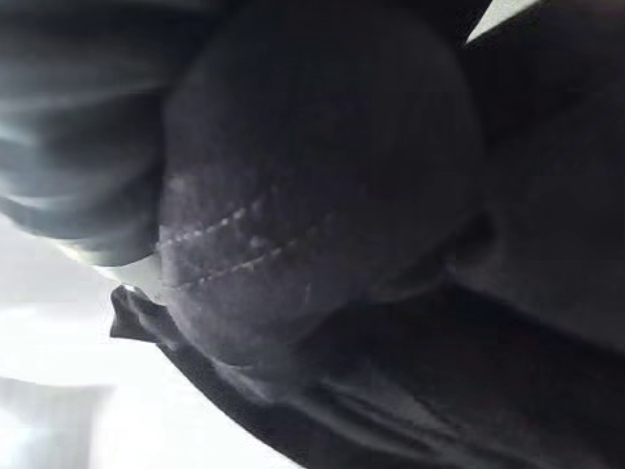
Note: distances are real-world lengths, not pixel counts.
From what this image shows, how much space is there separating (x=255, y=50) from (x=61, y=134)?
3.3 centimetres

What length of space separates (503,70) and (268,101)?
1.43 inches

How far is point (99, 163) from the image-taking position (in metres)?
0.07

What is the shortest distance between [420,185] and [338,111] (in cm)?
1.8

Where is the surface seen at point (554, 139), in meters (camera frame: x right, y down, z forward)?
(0.039, -0.015, 0.068)

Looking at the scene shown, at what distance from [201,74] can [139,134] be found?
0.050ft

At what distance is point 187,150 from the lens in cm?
7.0

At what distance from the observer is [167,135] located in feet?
0.23

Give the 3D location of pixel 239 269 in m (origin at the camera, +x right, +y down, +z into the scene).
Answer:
(-0.013, 0.006, 0.071)

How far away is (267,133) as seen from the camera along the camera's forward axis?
6.4 cm

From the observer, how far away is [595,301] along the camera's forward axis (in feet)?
0.21

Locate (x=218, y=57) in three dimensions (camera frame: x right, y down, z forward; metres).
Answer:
(-0.014, -0.027, 0.060)

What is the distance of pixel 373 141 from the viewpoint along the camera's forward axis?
61mm

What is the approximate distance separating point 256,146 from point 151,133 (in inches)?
0.76

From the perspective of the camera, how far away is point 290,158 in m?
0.06

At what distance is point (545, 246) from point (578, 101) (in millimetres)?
24

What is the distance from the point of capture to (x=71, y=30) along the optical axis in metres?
0.05

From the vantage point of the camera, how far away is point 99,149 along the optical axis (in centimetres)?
6.4
